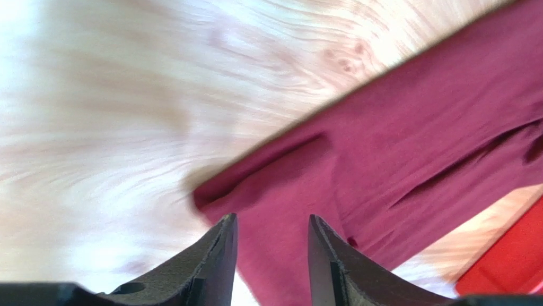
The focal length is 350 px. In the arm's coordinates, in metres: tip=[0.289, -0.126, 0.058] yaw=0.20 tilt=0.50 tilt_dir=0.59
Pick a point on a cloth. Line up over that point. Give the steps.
Cloth: pixel (463, 128)
Going straight down, the gripper lands at: (229, 158)
Offset right in the picture ≈ 0.184 m
Offset up in the picture ≈ -0.026 m (measured parallel to the ground, though from here the point appears above the landing spot)
Picture right, in the arm's axes = (cos(yaw), sin(yaw)) = (cos(0.20), sin(0.20)) = (0.980, 0.199)
Picture up, in the arm's axes = (-sin(yaw), cos(yaw)) = (-0.199, 0.980)
Move = offset right * picture right + offset up * picture up = 0.184 * (0.980, 0.199) + (-0.026) * (-0.199, 0.980) = (0.185, 0.011) m
Target = tip + move = (0.289, -0.126) + (0.185, 0.011) = (0.474, -0.115) m
Length of the move = sqrt(0.185^2 + 0.011^2) = 0.185 m
Lined up before moving (within 0.02 m)? 0.185 >= 0.02, so no
